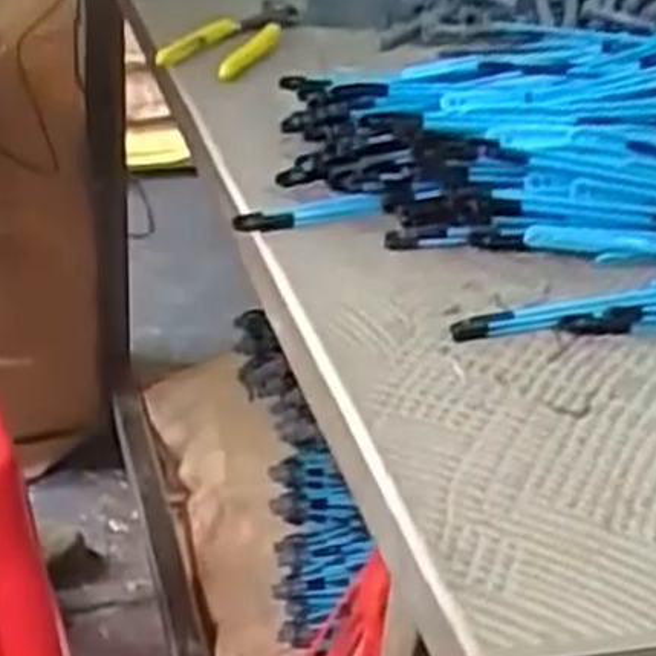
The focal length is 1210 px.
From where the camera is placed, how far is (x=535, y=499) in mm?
487

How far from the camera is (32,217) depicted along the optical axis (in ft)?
4.942

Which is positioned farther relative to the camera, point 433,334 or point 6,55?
point 6,55

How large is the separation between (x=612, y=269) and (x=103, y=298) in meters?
1.034

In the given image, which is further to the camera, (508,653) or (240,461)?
(240,461)

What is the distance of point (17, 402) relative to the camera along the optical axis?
166.4 centimetres

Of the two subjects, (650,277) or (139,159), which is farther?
(139,159)

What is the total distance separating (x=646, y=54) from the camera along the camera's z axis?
0.755 metres

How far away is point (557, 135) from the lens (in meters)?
0.647

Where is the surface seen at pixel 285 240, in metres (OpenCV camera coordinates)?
(-0.024, -0.048, 0.673)

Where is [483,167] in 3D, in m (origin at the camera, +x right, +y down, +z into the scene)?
(0.080, -0.082, 0.642)

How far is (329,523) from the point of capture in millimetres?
1242

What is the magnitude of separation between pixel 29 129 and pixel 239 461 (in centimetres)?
45.7

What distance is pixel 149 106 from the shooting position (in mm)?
2366

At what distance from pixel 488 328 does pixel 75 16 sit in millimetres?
857

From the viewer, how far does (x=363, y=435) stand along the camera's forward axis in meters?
0.521

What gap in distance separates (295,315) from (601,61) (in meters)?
0.268

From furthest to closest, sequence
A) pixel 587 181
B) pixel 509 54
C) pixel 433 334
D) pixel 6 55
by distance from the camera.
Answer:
1. pixel 6 55
2. pixel 509 54
3. pixel 587 181
4. pixel 433 334

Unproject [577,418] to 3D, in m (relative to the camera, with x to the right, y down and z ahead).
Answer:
(0.108, 0.040, 0.540)

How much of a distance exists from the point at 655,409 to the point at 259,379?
3.247ft

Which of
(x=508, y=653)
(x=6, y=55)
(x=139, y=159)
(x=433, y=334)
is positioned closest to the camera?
(x=508, y=653)

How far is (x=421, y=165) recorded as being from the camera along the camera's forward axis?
25.75 inches
